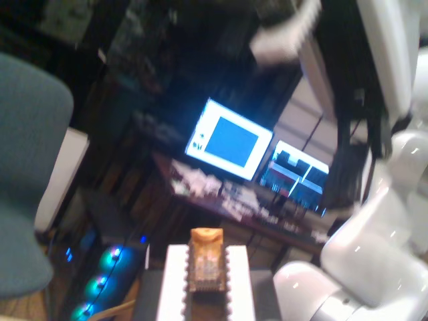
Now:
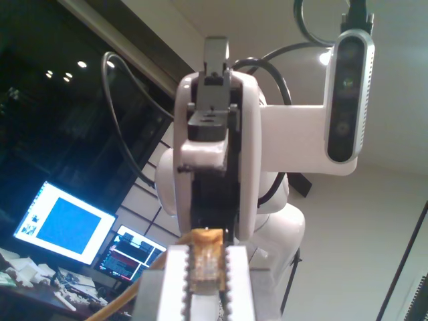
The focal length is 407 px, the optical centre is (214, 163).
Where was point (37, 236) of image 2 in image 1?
[205, 151]
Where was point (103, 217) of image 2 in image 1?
[260, 135]
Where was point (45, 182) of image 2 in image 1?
[208, 102]
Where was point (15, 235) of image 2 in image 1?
[186, 151]
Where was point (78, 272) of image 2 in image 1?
[241, 184]
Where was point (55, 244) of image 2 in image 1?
[220, 159]
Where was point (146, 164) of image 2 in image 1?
[301, 81]
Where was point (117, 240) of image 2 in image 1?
[274, 157]
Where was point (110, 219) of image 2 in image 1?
[267, 137]
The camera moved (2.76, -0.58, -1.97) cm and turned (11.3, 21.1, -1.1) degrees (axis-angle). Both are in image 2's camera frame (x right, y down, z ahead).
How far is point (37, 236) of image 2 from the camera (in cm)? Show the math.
In image 1: (205, 151)
Lens distortion: small
With the camera's turn undone = (205, 151) rotated by (-11.3, -21.1, 1.1) degrees = (44, 233)
Shift in x = 44 - 37 = 7 px, too small to triangulate
Depth by eye ≈ 214.6 cm
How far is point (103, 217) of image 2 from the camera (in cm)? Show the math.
In image 1: (260, 135)
Lens distortion: small
With the camera's turn undone = (260, 135) rotated by (-11.3, -21.1, 1.1) degrees = (107, 216)
Shift in x = 107 - 103 = 4 px, too small to triangulate
Depth by eye ≈ 238.0 cm
